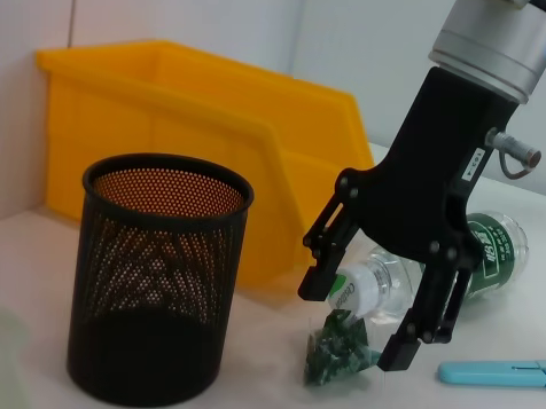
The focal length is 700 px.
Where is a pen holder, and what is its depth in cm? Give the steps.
Location: (155, 277)
Edges: (76, 273), (234, 288)
Apparent span = sqrt((234 - 76)^2 + (288 - 273)^2) = 159 px
Physical span ≈ 7.5 cm
Distance from the camera = focal length * physical span / apparent span = 700 * 7.5 / 159 = 33.0 cm
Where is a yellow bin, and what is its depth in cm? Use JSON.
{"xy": [194, 135], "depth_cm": 44.8}
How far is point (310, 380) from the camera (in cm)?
38.2
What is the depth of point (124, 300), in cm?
32.6
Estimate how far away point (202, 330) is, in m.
0.35
